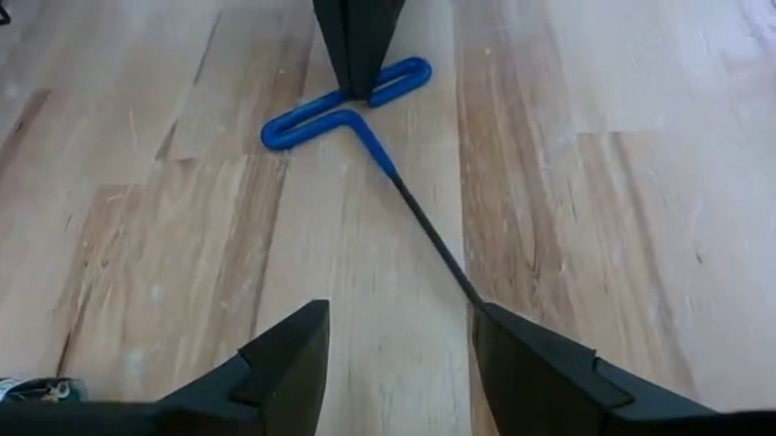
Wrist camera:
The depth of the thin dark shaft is 141 mm.
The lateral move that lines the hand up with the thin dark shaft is 23 mm to the right.
